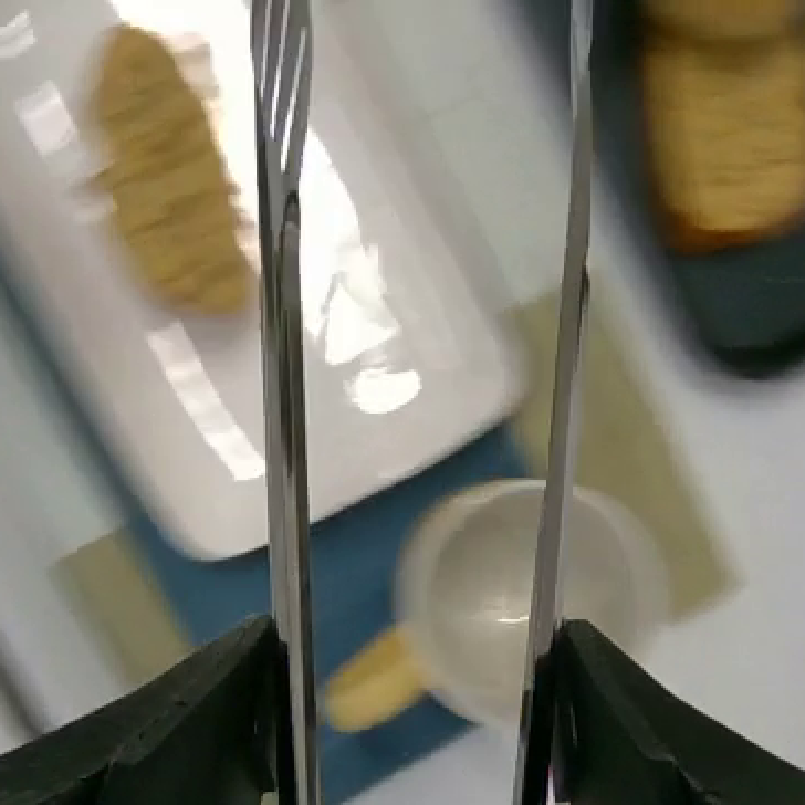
The gripper's remaining advance to be level with the white plate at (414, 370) is 7.2 inches.
In the photo, the bread at (162, 178) is found to the left of the gripper.
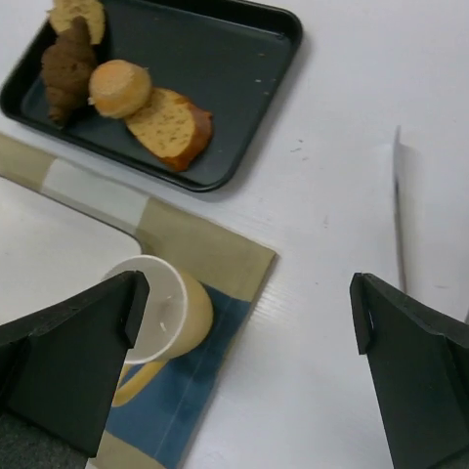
The gripper's remaining advance to be level with the bread at (173, 129) is 10.7 inches.
In the photo, the bread at (173, 129) is found to the left of the gripper.
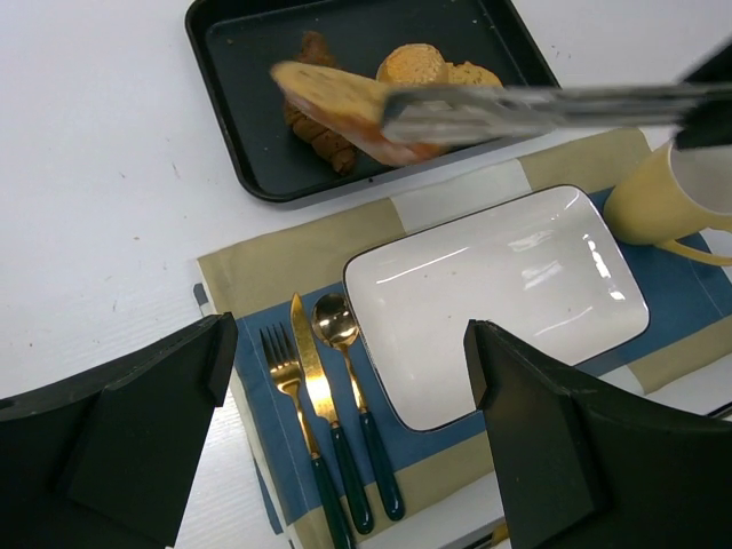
The gripper's remaining advance to be level with the bread at (413, 63) is 12.8 inches.
In the photo, the bread at (413, 63) is found to the right of the gripper.
